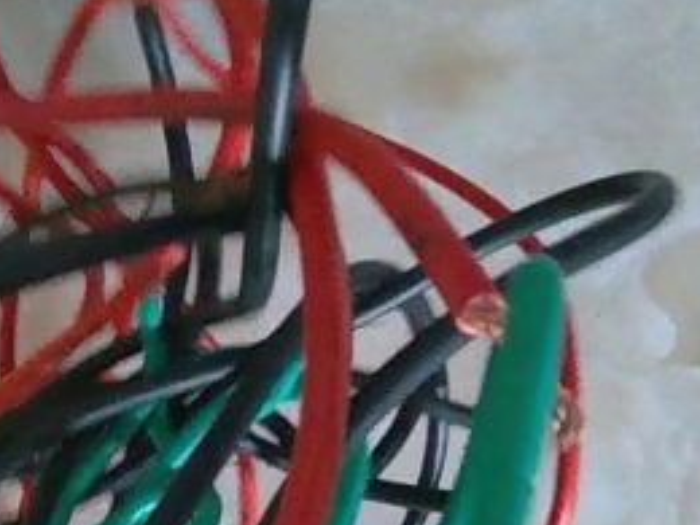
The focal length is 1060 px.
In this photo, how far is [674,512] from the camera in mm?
229

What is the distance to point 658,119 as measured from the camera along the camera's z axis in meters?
0.286

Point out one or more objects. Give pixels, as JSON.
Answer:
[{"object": "red cable", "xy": [321, 415]}]

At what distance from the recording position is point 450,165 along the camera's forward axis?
0.257 meters

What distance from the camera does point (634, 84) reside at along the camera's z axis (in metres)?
0.290

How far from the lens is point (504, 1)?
29.0cm

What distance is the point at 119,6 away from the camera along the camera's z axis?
24.8 cm

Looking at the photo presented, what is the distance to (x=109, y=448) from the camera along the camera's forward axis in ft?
0.435

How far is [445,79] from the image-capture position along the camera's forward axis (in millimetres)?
270
